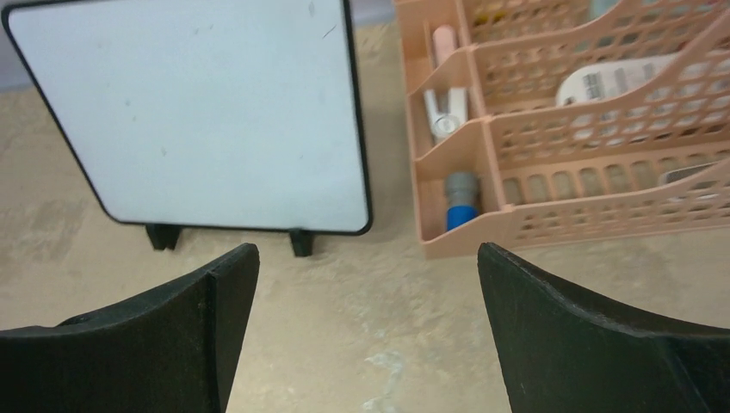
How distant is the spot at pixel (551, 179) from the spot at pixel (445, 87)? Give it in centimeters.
Somewhere around 13.4 centimeters.

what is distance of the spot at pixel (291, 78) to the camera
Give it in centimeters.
Around 27.6 centimeters.

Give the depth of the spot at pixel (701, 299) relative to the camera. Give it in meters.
The camera is 0.293 meters from the spot at pixel (701, 299).

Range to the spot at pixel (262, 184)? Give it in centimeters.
Looks like 33.2 centimeters.

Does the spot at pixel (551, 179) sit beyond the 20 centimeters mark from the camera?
yes

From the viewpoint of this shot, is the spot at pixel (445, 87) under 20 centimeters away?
no

